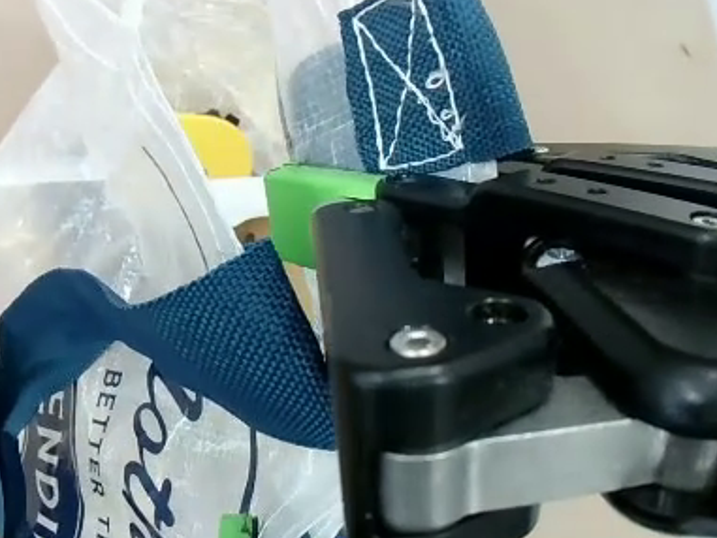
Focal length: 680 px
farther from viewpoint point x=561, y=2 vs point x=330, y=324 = point x=561, y=2
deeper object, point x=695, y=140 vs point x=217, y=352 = point x=695, y=140
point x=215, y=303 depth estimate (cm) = 12
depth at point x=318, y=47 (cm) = 13
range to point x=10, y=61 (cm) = 35
